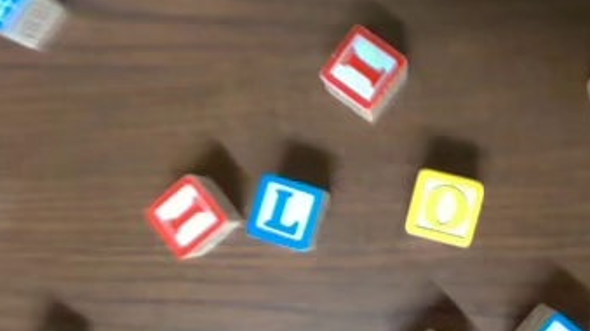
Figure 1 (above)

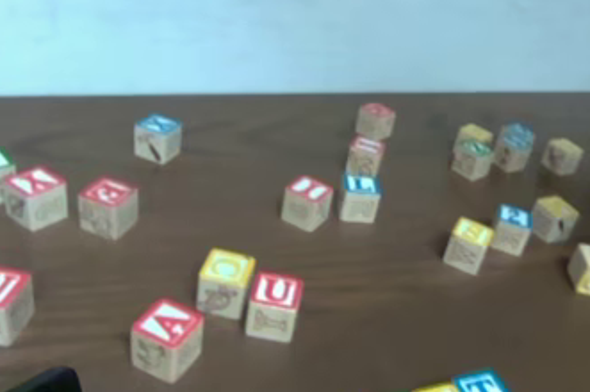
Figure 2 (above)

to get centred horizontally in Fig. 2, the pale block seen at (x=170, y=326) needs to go right.
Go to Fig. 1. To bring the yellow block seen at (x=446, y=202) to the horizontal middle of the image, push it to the left.
